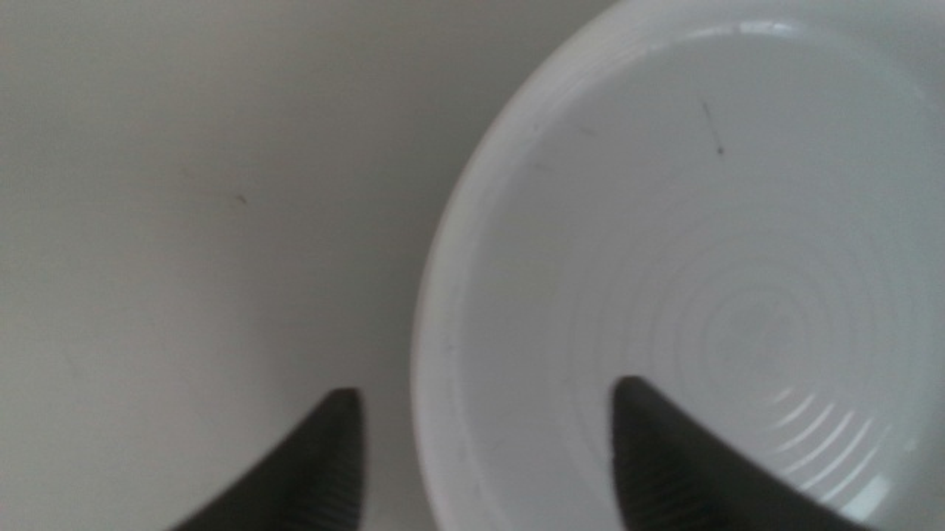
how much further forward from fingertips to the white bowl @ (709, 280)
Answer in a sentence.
Looking down the gripper's axis, the fingertips are behind the white bowl @ (709, 280) by 6 centimeters.
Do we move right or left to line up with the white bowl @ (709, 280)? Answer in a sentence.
With the gripper as reference, the white bowl @ (709, 280) sits to the right.
